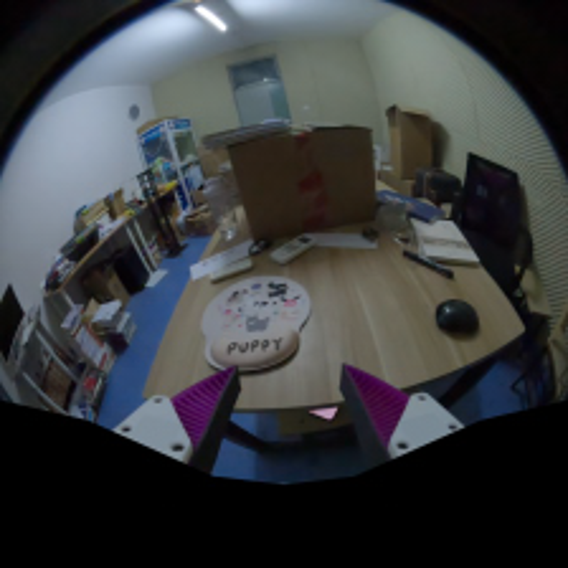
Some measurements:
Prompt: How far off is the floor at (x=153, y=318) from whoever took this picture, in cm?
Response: 163

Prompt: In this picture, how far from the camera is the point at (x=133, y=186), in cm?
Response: 241

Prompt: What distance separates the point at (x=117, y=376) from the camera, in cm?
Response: 116

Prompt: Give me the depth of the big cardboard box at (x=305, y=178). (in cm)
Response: 57

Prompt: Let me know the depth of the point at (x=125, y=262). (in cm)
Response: 180

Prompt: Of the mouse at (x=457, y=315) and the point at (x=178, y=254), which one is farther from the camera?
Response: point at (x=178, y=254)

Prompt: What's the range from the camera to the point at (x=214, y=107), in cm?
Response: 280

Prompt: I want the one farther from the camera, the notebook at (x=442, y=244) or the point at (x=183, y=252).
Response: point at (x=183, y=252)

